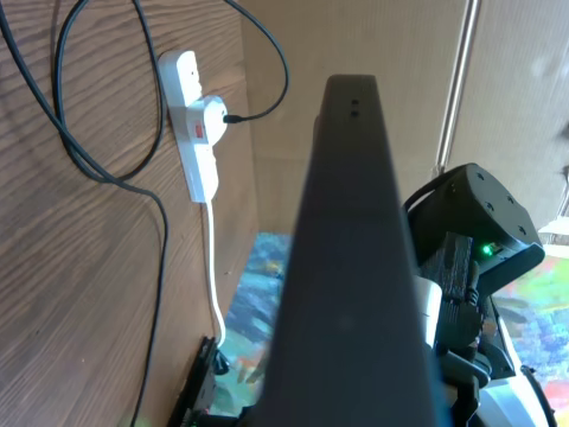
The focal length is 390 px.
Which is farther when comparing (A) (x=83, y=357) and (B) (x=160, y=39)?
(B) (x=160, y=39)

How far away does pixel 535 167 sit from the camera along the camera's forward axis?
2.685 ft

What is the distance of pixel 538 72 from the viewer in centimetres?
71.9

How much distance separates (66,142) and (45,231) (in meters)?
0.070

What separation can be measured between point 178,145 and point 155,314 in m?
0.215

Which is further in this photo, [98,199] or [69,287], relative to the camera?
[98,199]

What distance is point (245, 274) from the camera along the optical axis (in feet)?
3.672

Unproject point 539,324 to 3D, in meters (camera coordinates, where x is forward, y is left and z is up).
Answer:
(1.062, -0.755, -0.329)

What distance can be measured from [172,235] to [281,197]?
460 millimetres

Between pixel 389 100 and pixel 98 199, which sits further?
pixel 389 100

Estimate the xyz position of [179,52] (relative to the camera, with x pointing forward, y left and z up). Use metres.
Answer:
(0.468, 0.123, 0.190)

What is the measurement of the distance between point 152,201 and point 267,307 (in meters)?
0.790

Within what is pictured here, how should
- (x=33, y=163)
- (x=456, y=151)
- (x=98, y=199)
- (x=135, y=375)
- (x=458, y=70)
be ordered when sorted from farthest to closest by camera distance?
(x=456, y=151)
(x=458, y=70)
(x=135, y=375)
(x=98, y=199)
(x=33, y=163)

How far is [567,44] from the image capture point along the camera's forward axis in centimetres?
68.7

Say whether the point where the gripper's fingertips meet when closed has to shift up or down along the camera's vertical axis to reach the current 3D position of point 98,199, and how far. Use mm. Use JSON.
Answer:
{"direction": "up", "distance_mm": 46}

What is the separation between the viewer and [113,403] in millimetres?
403

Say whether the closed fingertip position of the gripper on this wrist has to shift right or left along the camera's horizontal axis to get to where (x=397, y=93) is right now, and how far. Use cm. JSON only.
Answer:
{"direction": "right", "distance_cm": 22.5}

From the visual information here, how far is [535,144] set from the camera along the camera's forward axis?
0.791 meters

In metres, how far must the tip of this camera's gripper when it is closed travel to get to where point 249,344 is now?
1.254

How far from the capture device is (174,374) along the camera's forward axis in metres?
0.545

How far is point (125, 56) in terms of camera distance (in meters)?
0.393

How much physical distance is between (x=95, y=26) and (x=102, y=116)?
7.6 centimetres

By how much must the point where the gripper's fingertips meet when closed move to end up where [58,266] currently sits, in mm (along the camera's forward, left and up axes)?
(227, 186, -8)

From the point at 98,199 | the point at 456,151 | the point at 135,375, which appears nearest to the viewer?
the point at 98,199

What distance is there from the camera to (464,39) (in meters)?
0.708

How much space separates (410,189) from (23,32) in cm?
77.2

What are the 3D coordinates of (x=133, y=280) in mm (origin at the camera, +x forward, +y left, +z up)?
(431, 161, -72)
